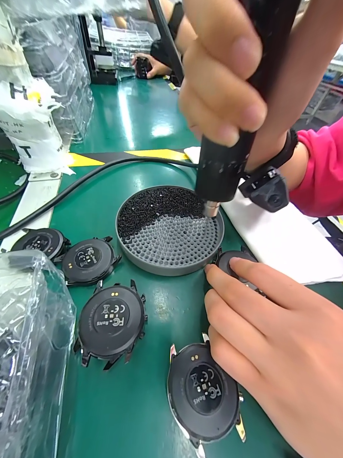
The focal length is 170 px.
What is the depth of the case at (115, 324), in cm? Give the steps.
Edge pixels: (111, 286), (110, 368)
Actual span ≈ 5.9 cm
Span in the image = √((111 − 110)² + (368 − 286)²) = 82 px
Depth = focal length × actual span / span in the image = 170 × 5.9 / 82 = 12.2 cm
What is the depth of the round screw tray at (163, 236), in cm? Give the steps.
Edge pixels: (115, 230), (224, 230)
Actual span ≈ 12.0 cm
Span in the image = 224 − 115 = 109 px
Depth = focal length × actual span / span in the image = 170 × 12.0 / 109 = 18.7 cm
